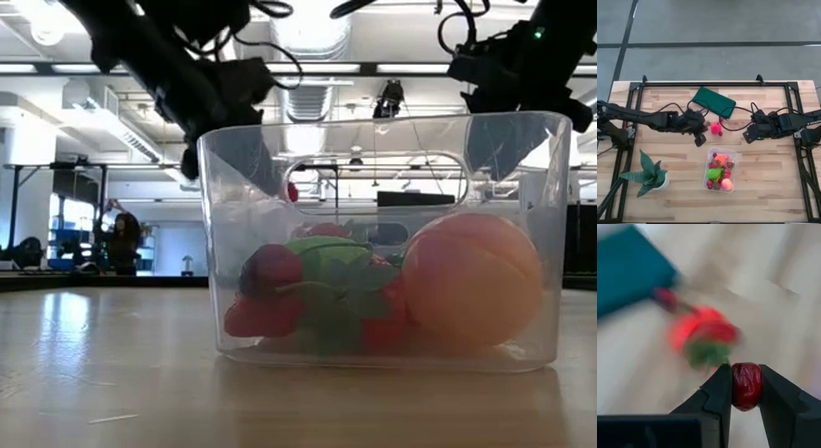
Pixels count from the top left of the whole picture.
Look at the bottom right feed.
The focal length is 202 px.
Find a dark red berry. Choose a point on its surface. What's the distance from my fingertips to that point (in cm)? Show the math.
Where the fingertips would meet: pixel (743, 373), depth ≈ 11.0 cm
Dark red berry: pixel (745, 386), depth ≈ 9.0 cm
Forward = object depth - fingertip depth = 9.0 - 11.0 = -2.0 cm
Right of the fingertips ≈ -0.1 cm
Down from the fingertips ≈ 0.3 cm
Straight-line distance = √(forward² + right² + down²) = √((-2.0)² + (-0.1)² + 0.3²) = 2.0 cm
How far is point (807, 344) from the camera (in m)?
0.253
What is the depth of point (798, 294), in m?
0.285
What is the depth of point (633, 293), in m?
0.233
